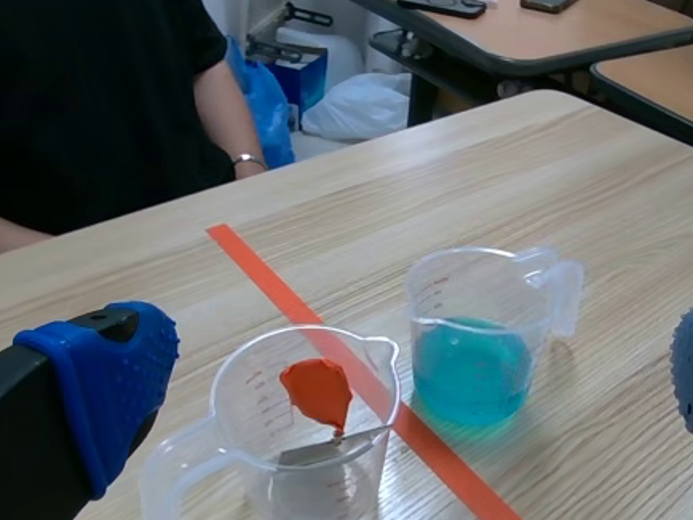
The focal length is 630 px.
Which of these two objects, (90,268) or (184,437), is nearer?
(184,437)

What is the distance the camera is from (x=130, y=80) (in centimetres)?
72.7

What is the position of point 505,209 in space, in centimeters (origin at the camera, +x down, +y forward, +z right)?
(-4.9, 61.3, 15.6)

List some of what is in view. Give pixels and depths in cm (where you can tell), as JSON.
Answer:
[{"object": "clear measuring cup", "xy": [307, 434]}, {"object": "bench", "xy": [690, 225], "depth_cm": 59.7}, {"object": "spoon", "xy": [315, 386]}]

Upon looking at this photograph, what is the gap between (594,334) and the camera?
1.543 feet

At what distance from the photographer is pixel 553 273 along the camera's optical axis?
40.2 centimetres

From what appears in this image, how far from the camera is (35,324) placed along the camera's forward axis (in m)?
0.48

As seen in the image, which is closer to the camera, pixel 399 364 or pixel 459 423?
pixel 459 423

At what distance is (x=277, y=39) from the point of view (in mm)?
2534

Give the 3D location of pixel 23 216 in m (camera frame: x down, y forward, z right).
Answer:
(-0.046, 0.694, -0.348)

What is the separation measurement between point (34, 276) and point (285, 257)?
205 mm

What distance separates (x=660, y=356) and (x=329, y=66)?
231.4cm

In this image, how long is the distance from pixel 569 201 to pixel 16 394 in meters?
0.61

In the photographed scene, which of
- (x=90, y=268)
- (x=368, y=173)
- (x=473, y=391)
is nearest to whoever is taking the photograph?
(x=473, y=391)

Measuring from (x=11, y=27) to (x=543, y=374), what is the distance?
23.28 inches

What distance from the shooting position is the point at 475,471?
371mm

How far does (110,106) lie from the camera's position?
712mm

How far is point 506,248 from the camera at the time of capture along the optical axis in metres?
0.56
